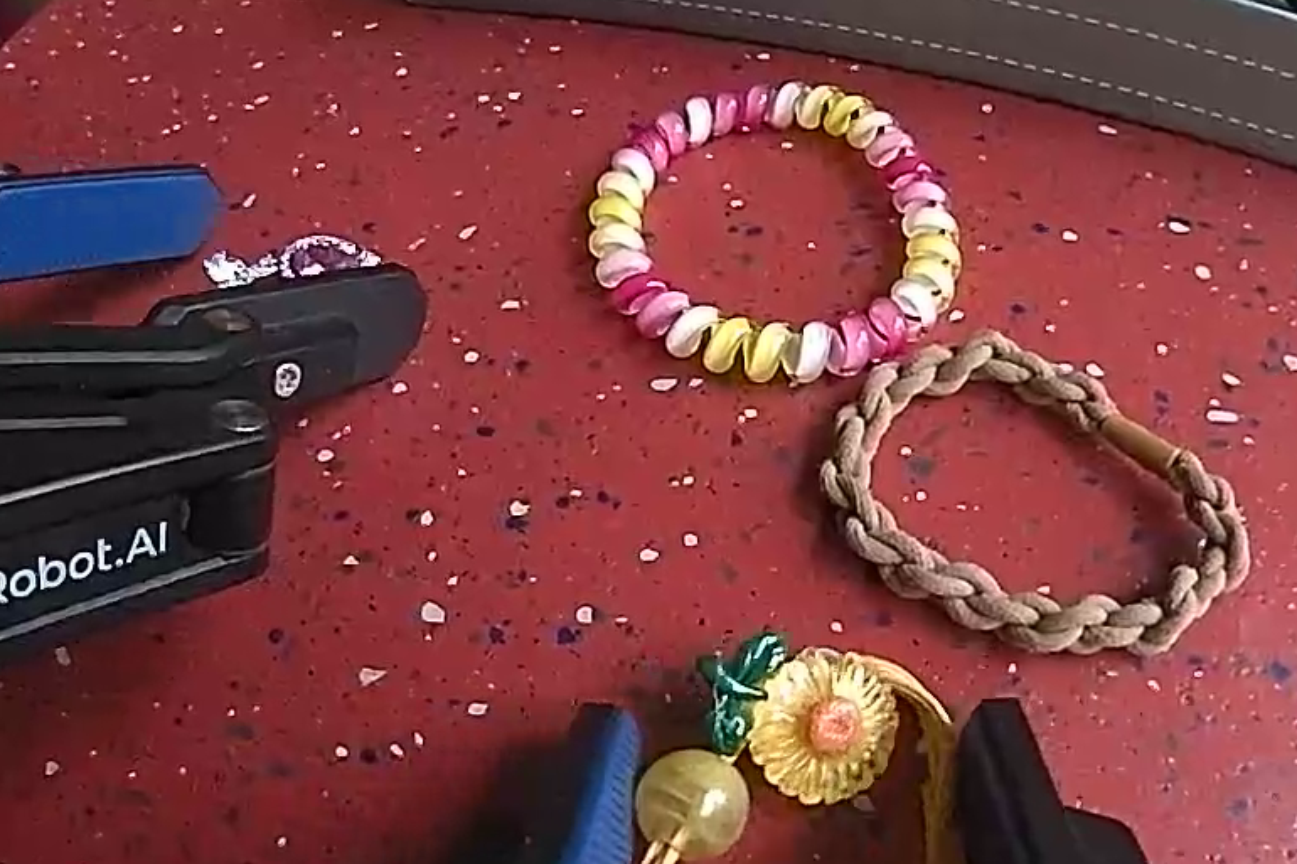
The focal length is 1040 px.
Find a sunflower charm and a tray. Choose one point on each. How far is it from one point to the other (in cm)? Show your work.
Sunflower charm: at (824, 720), depth ≈ 12.3 cm
Tray: at (1050, 12), depth ≈ 18.1 cm
Offset across the image ≈ 12.7 cm
Depth offset = 18.1 − 12.3 = 5.8 cm
Distance = √(offset across the image² + depth offset²) = √(12.7² + 5.8²) = 14.0 cm
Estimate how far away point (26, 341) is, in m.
0.096
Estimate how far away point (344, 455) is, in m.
0.155
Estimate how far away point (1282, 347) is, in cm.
16.5
